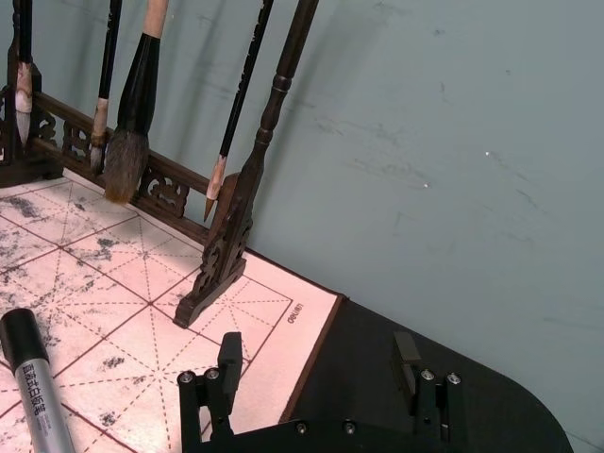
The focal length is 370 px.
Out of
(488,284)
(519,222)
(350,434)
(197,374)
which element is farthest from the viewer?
(488,284)

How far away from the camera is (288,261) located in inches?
17.91

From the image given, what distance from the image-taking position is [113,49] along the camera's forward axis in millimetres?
296

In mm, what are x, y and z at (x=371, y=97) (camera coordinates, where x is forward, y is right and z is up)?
(363, 70, 126)

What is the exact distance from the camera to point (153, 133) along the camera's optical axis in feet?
1.467

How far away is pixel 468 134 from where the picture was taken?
13.66 inches

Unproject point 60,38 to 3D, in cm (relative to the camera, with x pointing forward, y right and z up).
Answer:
(44.1, -28.6, 22.6)

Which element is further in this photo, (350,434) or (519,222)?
(519,222)

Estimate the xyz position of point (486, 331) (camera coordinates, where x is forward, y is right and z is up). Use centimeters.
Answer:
(40.4, 20.5, -11.5)

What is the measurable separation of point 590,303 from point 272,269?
0.324 metres

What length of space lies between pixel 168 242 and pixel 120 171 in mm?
115

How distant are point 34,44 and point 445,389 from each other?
573mm

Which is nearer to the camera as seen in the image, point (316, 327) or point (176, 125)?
point (316, 327)

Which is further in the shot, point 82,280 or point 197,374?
point 82,280

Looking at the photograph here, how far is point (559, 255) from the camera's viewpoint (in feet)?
1.166

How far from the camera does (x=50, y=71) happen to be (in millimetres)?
460

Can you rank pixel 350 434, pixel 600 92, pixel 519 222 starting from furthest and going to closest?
pixel 519 222 → pixel 600 92 → pixel 350 434

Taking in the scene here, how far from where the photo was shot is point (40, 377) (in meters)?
0.218

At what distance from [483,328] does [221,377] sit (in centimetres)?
35.9

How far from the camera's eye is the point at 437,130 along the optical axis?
0.354m

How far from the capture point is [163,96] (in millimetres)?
427

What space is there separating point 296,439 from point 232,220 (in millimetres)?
224

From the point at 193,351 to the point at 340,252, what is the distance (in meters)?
0.201
